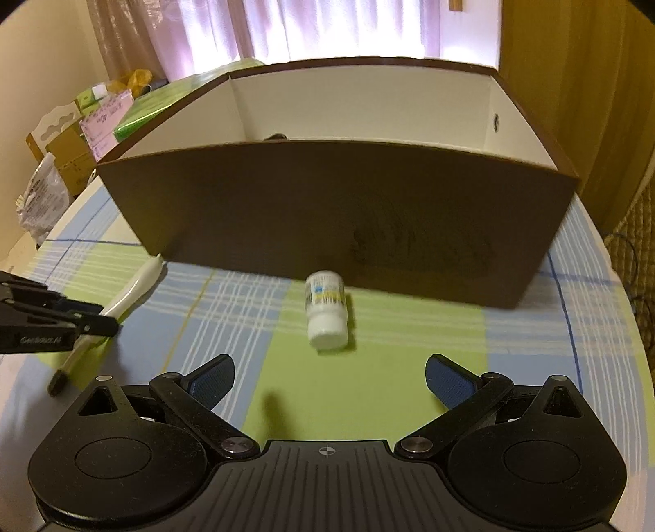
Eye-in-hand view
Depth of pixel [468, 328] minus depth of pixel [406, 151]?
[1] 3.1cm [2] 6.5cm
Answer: [2]
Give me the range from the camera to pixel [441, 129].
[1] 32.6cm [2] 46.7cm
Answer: [1]
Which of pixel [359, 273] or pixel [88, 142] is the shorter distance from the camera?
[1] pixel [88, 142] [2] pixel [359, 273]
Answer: [2]
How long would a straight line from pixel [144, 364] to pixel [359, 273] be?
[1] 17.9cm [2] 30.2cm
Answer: [1]
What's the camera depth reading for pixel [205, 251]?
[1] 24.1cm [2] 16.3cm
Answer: [1]
